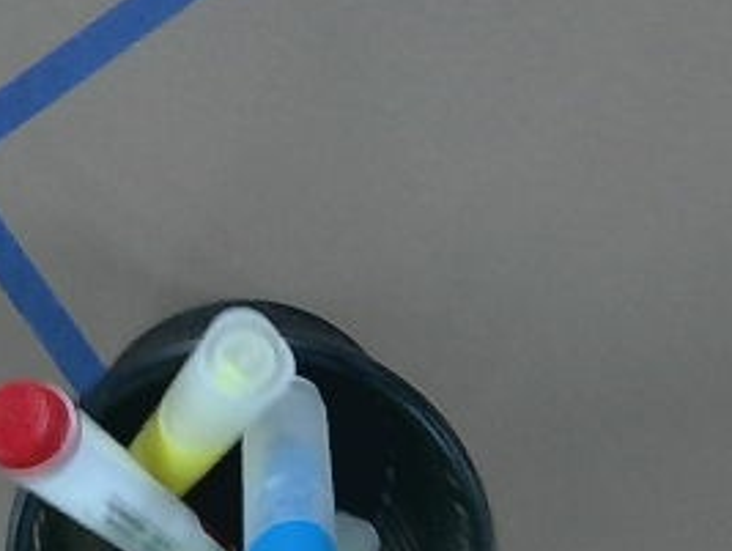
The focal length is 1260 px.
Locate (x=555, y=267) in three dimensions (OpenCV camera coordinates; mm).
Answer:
(47, -2, 332)

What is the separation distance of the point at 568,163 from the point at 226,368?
0.157m

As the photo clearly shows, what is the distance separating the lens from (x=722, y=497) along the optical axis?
342 millimetres

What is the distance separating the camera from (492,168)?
1.075ft

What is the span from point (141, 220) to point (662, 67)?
0.440 ft

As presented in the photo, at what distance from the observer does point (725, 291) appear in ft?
1.105

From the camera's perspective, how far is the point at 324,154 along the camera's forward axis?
0.323 m

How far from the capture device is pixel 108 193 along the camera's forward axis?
1.041 feet

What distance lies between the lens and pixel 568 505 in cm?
33.8

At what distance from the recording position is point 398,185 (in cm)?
32.6

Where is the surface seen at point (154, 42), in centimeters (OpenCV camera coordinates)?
(-5.2, -5.7, 31.5)

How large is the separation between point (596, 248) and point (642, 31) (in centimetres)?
5.4

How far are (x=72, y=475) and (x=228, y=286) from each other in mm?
135

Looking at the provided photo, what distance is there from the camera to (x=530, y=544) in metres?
0.338

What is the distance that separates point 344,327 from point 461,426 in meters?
0.041

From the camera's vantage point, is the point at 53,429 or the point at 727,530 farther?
the point at 727,530

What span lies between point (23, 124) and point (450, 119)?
0.350ft

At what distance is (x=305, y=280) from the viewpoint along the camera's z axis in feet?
1.066

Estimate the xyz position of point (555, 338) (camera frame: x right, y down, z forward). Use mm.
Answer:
(48, 17, 333)

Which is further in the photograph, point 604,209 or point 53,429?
point 604,209
